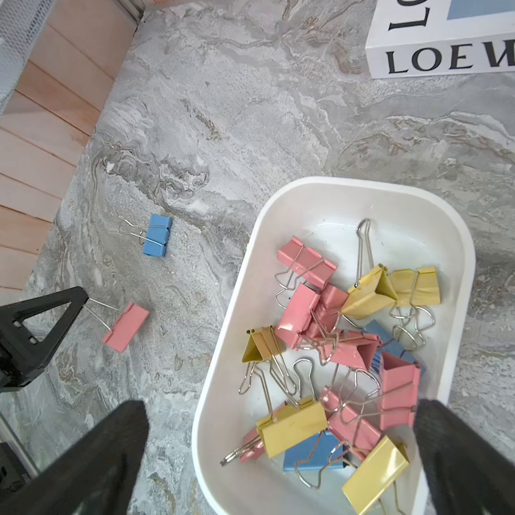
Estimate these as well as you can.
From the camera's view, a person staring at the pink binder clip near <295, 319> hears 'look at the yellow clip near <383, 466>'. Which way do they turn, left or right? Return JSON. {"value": "right"}
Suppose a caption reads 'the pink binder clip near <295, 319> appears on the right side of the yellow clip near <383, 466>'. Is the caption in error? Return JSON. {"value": "yes"}
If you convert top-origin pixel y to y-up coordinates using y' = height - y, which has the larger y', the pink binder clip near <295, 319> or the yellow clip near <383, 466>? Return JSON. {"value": "the pink binder clip"}
